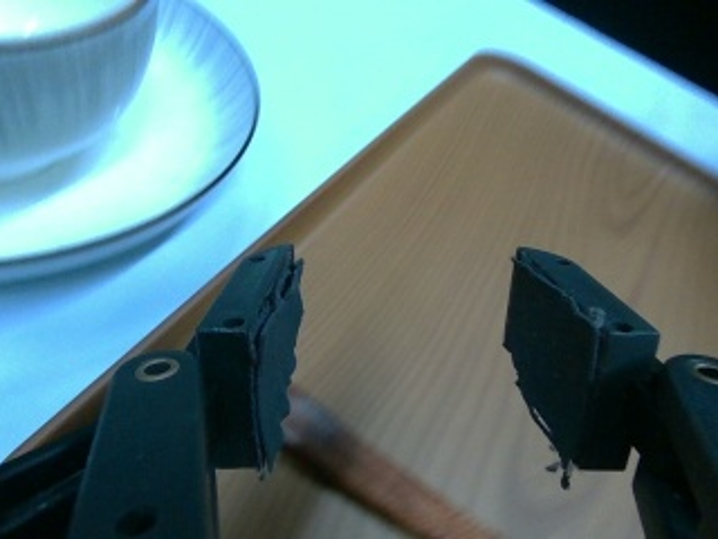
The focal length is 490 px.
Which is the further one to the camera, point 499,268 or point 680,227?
point 680,227

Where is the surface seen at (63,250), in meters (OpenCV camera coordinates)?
(-0.077, -0.005, 0.127)

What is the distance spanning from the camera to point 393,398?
0.513 feet

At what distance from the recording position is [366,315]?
0.569 ft

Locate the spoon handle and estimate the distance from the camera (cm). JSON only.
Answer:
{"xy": [355, 466], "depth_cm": 13.8}

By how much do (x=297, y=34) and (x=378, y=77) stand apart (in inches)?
2.18

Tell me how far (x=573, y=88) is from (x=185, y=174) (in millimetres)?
312

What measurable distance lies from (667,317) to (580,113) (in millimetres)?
166

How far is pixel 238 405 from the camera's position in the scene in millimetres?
75

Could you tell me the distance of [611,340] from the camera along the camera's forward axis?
0.237 feet

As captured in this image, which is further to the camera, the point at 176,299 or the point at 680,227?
the point at 680,227

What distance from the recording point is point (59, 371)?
13.3cm

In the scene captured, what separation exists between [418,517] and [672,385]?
90mm

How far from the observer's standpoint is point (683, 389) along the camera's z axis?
0.064m

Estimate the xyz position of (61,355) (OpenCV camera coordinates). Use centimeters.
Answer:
(-8.4, 2.4, 13.6)

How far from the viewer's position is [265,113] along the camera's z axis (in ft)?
0.764

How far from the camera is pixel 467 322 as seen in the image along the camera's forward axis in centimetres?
18.6
